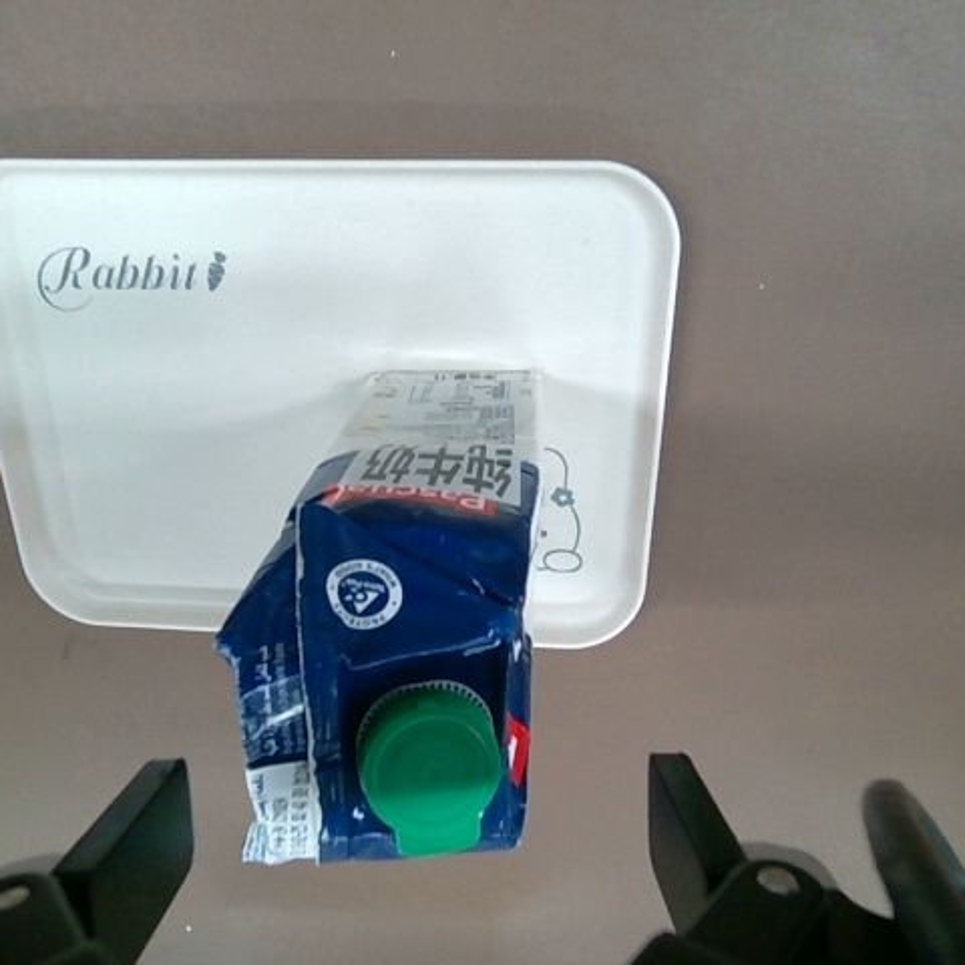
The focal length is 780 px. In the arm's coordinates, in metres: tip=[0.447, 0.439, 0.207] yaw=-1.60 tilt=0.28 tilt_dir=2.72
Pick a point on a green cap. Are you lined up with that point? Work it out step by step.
Green cap: at (429, 744)
Spot straight below the gripper: (419, 768)
Gap right in the picture ~ 0.002 m
Gap up in the picture ~ 0.007 m
Picture right, in the arm's axes = (cos(yaw), sin(yaw)) = (cos(-1.60), sin(-1.60)) = (-0.029, -1.000)
Picture up, in the arm's axes = (-sin(yaw), cos(yaw)) = (1.000, -0.029)
Move = gap right * picture right + gap up * picture up = 0.002 * (-0.029, -1.000) + 0.007 * (1.000, -0.029) = (0.007, -0.002) m
Target = tip + move = (0.447, 0.439) + (0.007, -0.002) = (0.454, 0.437) m
Distance to move = sqrt(0.007**2 + (-0.002)**2) = 0.007 m
Lined up (within 0.02 m)? 0.007 < 0.02, so yes
